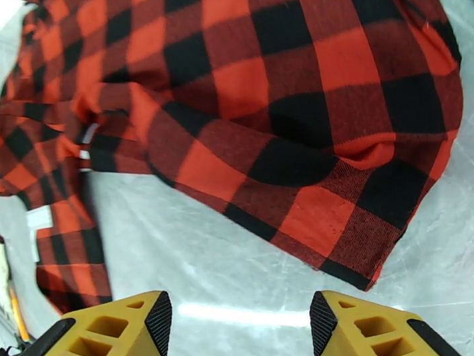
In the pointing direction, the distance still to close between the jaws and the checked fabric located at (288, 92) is 12.7 cm.
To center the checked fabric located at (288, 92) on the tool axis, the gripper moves 3.1 cm right and 4.4 cm up.
